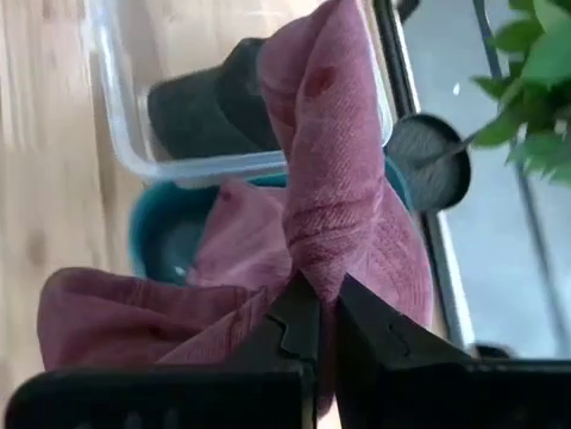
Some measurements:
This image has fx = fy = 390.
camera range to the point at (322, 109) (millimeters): 103
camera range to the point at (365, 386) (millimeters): 66
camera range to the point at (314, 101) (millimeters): 105
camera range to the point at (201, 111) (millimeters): 400
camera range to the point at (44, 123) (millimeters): 418
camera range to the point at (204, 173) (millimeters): 310
